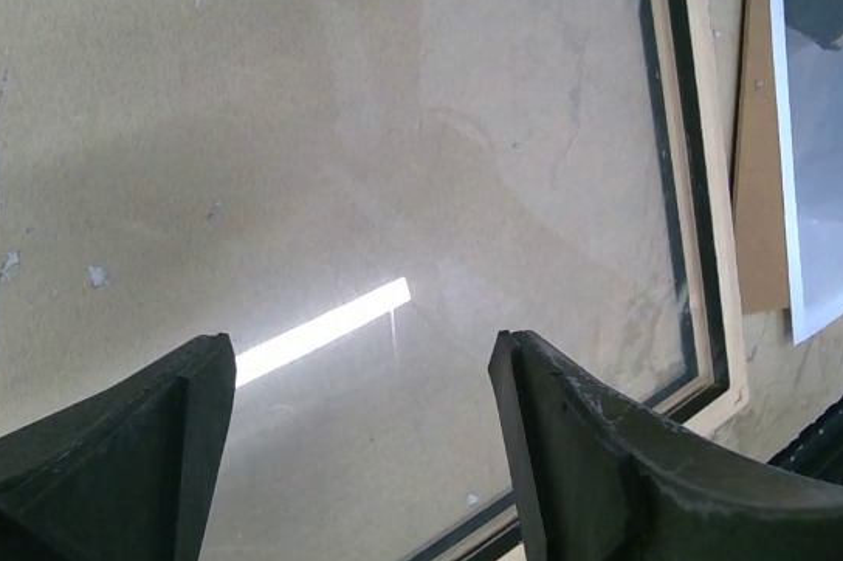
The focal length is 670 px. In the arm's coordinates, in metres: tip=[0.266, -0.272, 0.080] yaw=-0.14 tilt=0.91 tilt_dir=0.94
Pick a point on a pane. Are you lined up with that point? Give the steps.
Pane: at (166, 99)
Going straight down, the gripper lands at: (260, 302)
Error right in the image ≈ -0.028 m
Error up in the image ≈ 0.060 m
Image right, in the arm's axes = (cos(yaw), sin(yaw)) = (cos(-0.14), sin(-0.14)) = (0.990, -0.140)
Image up, in the arm's axes = (-sin(yaw), cos(yaw)) = (0.140, 0.990)
Move = error right · image right + error up · image up = -0.028 · (0.990, -0.140) + 0.060 · (0.140, 0.990) = (-0.019, 0.063) m
Goal = tip + move = (0.266, -0.272) + (-0.019, 0.063) = (0.247, -0.209) m
Distance to move = √((-0.019)² + 0.063²) = 0.066 m
Lined up (within 0.02 m)? 0.066 ≥ 0.02, so no
